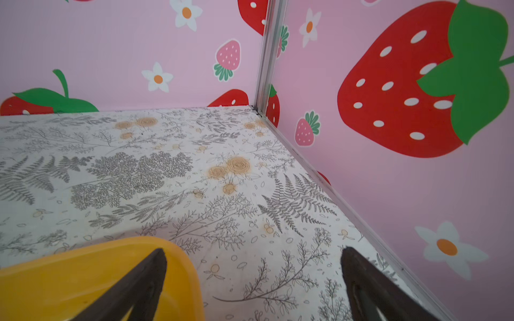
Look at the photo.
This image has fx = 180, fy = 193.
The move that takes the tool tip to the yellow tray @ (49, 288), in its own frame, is 142 mm left, 47 mm down and 13 mm forward.
